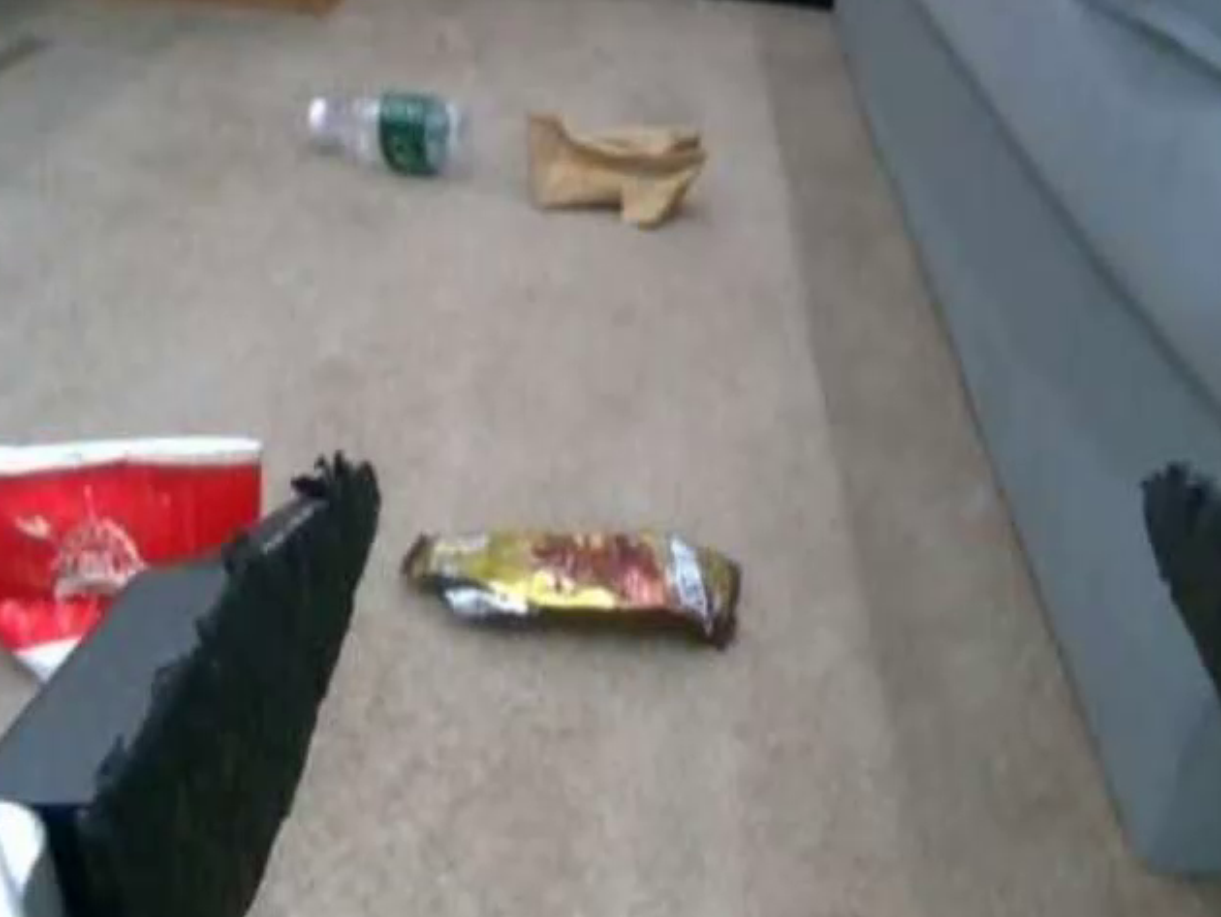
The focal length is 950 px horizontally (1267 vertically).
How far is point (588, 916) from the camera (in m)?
0.432
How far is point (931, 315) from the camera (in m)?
0.890
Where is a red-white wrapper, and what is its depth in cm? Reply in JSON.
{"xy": [43, 528], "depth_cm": 48.2}
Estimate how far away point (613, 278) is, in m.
0.886
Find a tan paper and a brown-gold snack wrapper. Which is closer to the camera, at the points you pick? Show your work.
Tan paper: at (630, 169), depth: about 97.7 cm
Brown-gold snack wrapper: at (508, 576), depth: about 55.0 cm
Comparison: 55.0 < 97.7
Closer: brown-gold snack wrapper
